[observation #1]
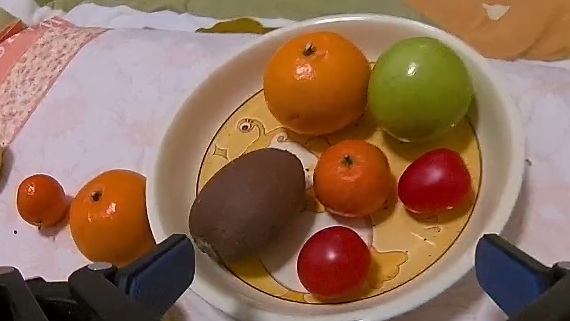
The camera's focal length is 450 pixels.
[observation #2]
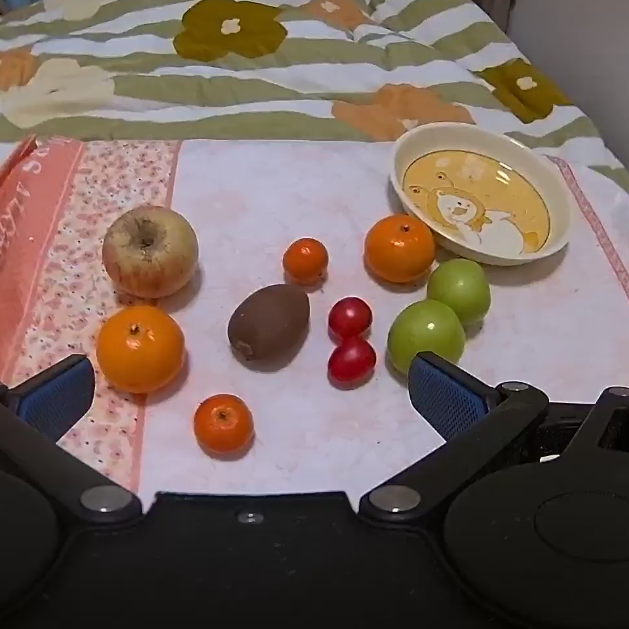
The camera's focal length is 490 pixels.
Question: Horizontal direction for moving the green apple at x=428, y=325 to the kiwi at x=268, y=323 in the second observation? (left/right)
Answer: left

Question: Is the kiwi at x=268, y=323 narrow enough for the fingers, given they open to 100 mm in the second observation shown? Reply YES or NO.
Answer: YES

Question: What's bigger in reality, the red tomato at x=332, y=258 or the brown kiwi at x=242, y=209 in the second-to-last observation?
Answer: the brown kiwi

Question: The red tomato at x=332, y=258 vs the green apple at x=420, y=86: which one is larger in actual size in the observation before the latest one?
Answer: the green apple

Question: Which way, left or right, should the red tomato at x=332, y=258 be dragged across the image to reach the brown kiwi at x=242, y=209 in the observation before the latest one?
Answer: left

